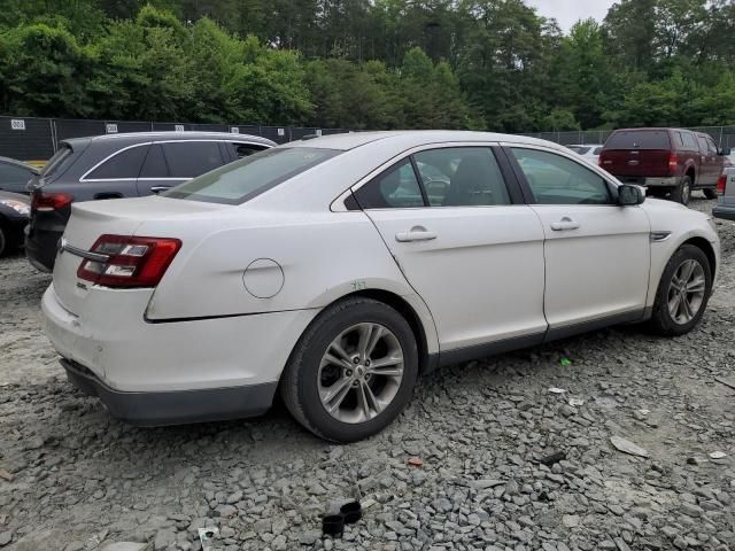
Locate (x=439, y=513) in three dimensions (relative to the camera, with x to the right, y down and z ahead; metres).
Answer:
(0.31, 1.03, 2.68)

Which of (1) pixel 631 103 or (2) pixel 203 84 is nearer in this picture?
(2) pixel 203 84

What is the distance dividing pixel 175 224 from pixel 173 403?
78 cm

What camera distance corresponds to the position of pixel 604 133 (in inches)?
1638

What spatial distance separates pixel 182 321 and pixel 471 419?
5.78ft

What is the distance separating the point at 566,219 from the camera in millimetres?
4000

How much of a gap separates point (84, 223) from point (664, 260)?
12.9ft

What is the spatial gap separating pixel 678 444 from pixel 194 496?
2.46 metres

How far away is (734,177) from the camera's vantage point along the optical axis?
28.5 ft

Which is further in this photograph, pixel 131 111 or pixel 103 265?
pixel 131 111

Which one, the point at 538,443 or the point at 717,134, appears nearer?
the point at 538,443

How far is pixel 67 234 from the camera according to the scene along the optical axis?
3.23 meters

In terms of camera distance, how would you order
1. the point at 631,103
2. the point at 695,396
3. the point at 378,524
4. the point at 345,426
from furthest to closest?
the point at 631,103, the point at 695,396, the point at 345,426, the point at 378,524

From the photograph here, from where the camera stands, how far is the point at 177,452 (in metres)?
3.16

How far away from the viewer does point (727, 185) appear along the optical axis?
8805 millimetres

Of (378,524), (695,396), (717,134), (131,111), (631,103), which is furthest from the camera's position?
(631,103)

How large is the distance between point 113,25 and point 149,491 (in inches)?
1424

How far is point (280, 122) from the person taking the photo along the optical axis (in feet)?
113

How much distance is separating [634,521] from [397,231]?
171 cm

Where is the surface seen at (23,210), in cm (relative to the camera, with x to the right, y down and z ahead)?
(-465, -88, 842)

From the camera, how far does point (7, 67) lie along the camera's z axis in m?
23.7

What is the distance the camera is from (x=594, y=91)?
64.4 meters

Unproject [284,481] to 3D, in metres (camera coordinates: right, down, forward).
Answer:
(-0.39, 0.96, 2.91)
